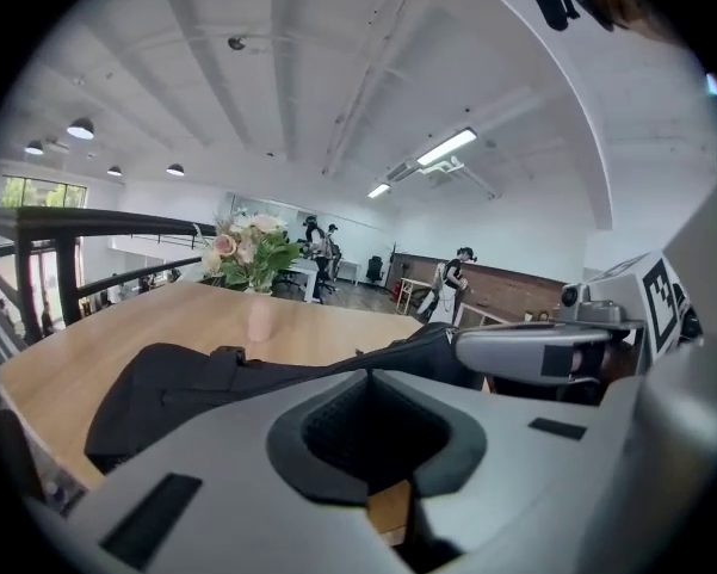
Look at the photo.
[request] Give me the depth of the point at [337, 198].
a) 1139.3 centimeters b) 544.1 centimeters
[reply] b
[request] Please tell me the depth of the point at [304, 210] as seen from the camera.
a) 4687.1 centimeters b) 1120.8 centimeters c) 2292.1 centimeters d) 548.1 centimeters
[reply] d
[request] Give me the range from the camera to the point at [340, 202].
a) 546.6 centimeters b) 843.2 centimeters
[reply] a
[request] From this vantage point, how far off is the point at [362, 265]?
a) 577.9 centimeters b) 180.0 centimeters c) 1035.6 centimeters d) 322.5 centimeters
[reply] a
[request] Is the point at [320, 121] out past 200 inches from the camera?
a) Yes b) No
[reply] b
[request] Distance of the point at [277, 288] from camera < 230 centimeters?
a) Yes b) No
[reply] b
